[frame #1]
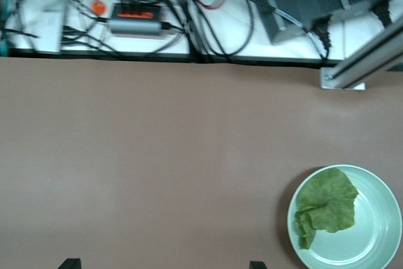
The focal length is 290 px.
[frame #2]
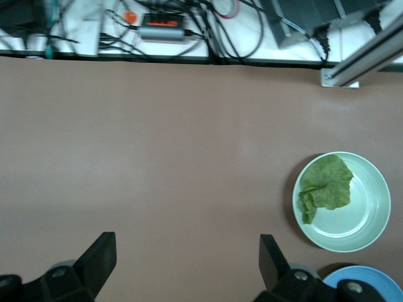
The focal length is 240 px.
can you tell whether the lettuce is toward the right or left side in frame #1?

right

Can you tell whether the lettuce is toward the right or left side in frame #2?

right

